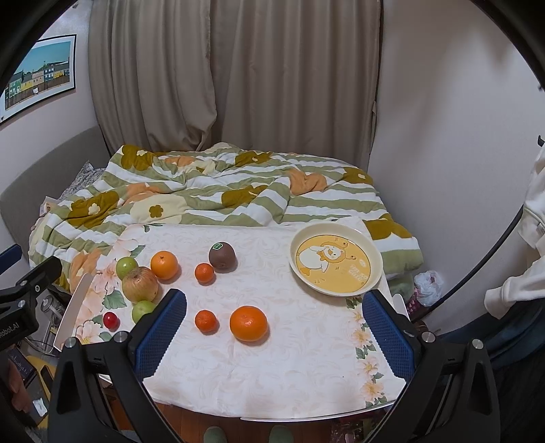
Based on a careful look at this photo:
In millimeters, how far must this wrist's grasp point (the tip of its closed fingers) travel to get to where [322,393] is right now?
235

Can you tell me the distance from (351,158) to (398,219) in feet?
2.30

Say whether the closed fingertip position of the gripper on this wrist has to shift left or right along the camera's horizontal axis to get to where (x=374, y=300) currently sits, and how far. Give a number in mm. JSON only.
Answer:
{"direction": "right", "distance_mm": 51}

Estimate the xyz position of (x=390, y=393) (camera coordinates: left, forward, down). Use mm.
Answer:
(-185, 216, 253)

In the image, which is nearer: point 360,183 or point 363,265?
point 363,265

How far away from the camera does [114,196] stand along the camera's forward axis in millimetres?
855

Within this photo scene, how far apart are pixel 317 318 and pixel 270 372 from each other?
0.409ft

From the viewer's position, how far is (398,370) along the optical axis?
0.206 ft

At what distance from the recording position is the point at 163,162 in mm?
1039

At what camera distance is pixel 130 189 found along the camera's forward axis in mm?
894

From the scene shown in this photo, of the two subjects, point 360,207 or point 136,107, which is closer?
point 360,207

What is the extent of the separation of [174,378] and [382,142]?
147.5 centimetres

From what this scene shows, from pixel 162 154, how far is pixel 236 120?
581 millimetres

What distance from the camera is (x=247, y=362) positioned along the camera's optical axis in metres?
0.27

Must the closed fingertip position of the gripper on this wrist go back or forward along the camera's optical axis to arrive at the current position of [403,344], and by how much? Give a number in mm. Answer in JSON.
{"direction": "back", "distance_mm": 65}

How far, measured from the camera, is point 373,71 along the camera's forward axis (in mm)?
964

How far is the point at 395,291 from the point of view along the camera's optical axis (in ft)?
2.14

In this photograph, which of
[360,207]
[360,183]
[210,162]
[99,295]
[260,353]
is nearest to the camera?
[260,353]

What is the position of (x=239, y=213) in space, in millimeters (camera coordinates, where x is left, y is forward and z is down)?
(120, 737, -70)

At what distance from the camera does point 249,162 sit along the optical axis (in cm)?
124.2

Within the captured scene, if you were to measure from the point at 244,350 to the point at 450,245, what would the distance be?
83.4cm

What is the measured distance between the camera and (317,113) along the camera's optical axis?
1275 mm

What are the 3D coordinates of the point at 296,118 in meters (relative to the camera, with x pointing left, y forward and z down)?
(-0.162, 1.285, -0.794)

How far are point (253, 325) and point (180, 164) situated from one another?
3.604 feet

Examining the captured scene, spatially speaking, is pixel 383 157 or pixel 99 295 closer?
pixel 99 295

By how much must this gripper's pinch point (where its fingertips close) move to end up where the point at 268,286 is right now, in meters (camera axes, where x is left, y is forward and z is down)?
(0.010, 0.254, 0.062)

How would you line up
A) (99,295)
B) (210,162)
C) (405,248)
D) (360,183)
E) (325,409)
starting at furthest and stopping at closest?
(210,162), (360,183), (405,248), (99,295), (325,409)
